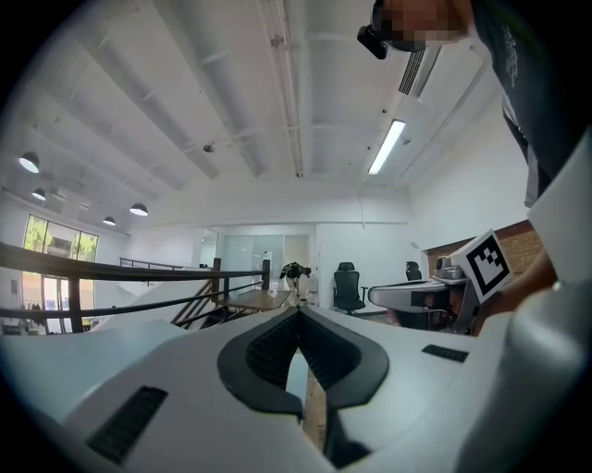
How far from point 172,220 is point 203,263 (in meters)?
1.967

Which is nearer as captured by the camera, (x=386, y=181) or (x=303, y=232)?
(x=386, y=181)

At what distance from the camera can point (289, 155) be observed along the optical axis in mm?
2864

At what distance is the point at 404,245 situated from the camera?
287.6 cm

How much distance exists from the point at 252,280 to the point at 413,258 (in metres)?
4.635

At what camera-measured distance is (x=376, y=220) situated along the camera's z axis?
3020 millimetres

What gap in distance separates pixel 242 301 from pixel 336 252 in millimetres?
2306

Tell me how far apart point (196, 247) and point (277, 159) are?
130.90 inches

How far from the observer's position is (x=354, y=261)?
9.674 ft

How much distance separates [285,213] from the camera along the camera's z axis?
3.240 m

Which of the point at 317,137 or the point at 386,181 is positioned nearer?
the point at 317,137

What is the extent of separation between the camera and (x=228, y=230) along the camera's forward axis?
4914 mm

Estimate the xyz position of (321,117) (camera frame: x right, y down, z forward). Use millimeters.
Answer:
(443, -2049, 1920)

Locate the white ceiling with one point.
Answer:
(230, 110)

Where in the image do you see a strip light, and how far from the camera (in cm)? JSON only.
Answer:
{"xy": [388, 147], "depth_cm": 167.9}

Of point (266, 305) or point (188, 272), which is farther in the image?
point (266, 305)

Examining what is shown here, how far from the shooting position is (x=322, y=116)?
190.1 cm

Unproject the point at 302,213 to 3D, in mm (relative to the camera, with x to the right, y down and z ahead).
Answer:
(155, -564, 3201)

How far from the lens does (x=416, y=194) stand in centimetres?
277.5
